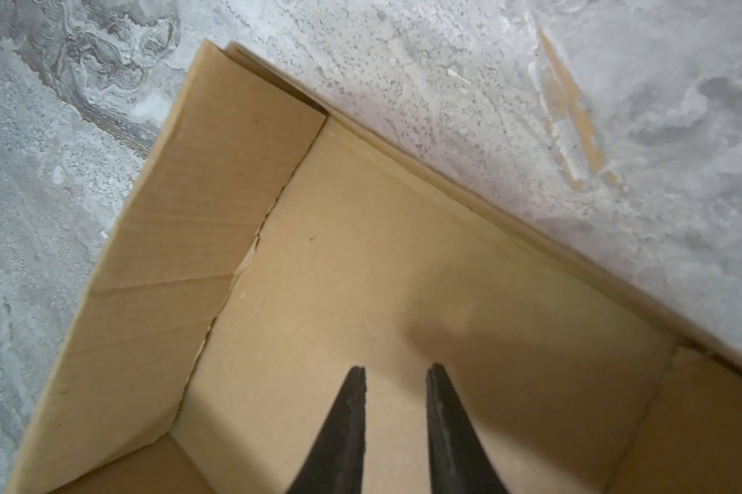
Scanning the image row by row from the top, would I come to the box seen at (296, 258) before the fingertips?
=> Yes.
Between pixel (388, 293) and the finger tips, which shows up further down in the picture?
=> In the picture, the finger tips appear further down.
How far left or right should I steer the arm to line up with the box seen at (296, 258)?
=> Roughly 4.1 centimetres left.
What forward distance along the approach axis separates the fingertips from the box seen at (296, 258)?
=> 4.2 centimetres.
